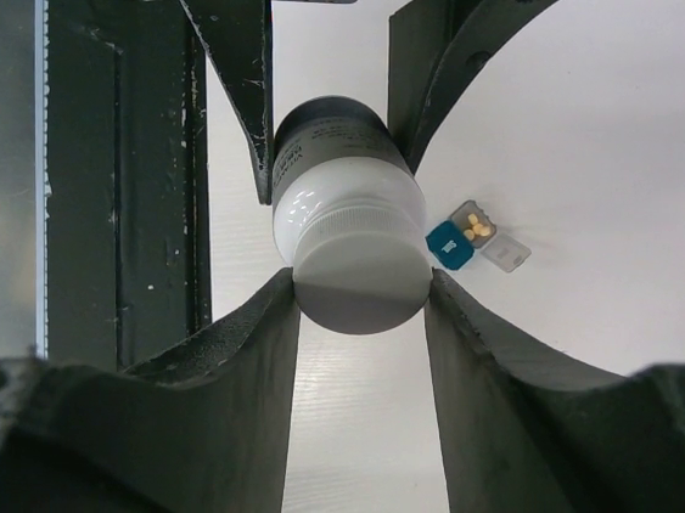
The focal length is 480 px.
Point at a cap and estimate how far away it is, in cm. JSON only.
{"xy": [363, 270], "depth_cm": 13.0}
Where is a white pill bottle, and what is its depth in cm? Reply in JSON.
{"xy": [349, 206], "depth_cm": 13.3}
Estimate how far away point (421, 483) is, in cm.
42.7
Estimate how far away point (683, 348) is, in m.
0.45
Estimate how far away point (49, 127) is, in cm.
41.2
